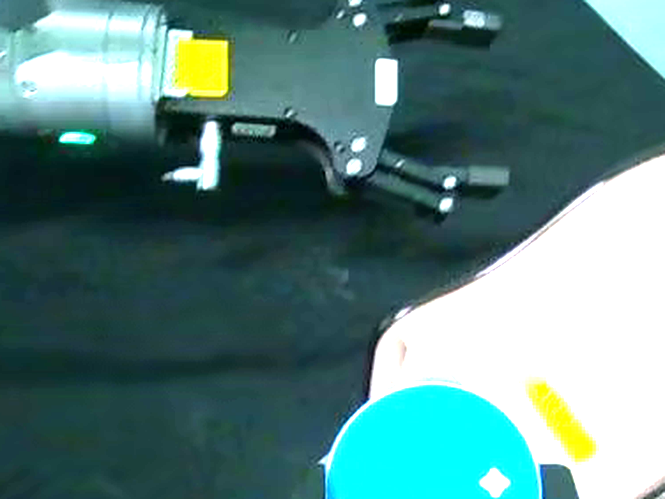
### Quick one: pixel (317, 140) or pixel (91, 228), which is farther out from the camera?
Pixel (91, 228)

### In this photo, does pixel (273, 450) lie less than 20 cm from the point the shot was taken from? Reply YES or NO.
NO

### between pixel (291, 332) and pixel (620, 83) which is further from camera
Pixel (620, 83)

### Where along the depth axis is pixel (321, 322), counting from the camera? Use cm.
About 38.8 cm

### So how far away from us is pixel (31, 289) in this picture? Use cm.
About 39.8 cm

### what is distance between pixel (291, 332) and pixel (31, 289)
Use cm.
About 14.5 cm

